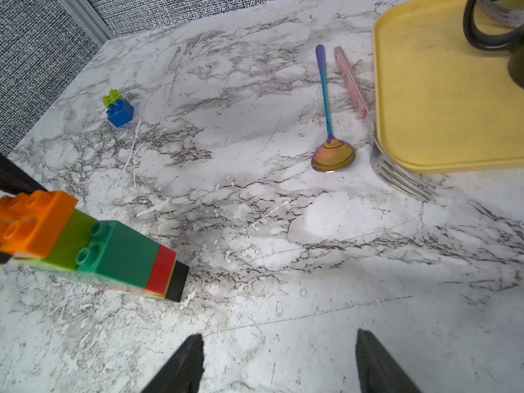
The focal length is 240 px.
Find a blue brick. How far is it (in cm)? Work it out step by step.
Pixel: (120, 114)
Opposite edges: (109, 120), (131, 105)
Apparent span = sqrt((131 - 109)^2 + (120 - 105)^2) = 27 px
Physical span: about 4.2 cm
Depth = focal length * physical span / apparent span = 240 * 4.2 / 27 = 37.3 cm
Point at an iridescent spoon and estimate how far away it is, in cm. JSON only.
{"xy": [335, 155], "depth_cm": 22.1}
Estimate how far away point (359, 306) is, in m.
0.175
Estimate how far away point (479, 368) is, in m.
0.140
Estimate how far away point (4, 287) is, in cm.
32.6
